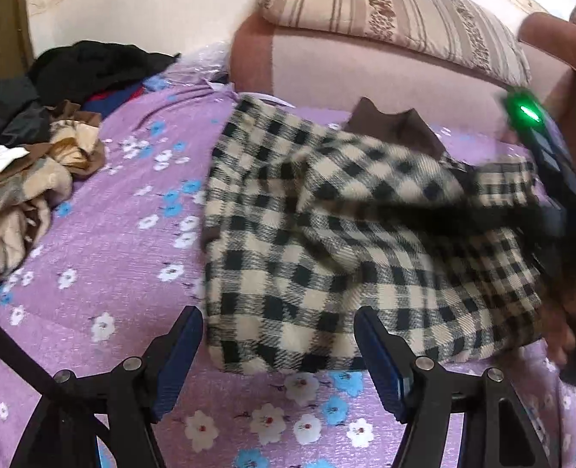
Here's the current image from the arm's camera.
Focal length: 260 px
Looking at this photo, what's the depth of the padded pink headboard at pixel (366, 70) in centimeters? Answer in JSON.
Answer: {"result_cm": 46.3}
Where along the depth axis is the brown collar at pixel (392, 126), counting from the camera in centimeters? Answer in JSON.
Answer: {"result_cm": 38.4}
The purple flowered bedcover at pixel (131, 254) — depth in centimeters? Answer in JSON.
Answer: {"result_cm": 21.9}
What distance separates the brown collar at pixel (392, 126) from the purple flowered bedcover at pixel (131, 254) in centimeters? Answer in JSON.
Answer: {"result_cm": 41.1}
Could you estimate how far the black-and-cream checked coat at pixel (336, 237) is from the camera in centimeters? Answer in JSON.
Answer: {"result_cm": 17.3}
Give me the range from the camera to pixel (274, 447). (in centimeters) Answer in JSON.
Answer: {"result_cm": 12.3}
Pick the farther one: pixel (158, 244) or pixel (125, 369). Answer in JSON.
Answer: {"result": "pixel (158, 244)"}
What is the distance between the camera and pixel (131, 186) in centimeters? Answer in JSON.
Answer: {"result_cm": 28.9}
